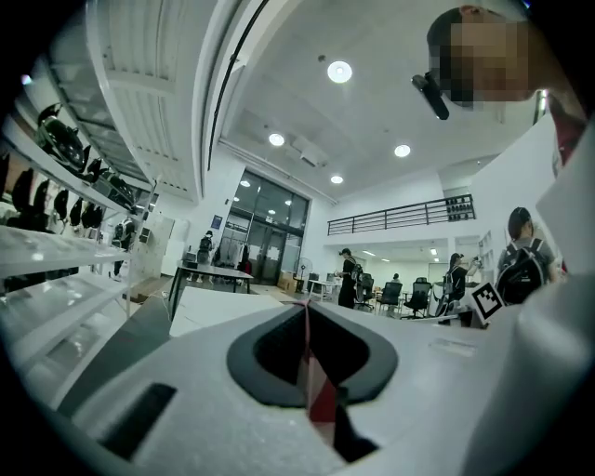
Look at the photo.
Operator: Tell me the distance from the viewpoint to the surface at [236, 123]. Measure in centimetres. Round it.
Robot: around 428 centimetres
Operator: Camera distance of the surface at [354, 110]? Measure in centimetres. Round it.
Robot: around 331 centimetres
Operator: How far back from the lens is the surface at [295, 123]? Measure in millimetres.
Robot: around 4159 millimetres
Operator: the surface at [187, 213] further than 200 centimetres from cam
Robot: yes
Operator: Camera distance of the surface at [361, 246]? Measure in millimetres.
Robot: around 5702 millimetres
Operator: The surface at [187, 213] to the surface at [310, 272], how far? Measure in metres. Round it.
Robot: around 5.13 metres
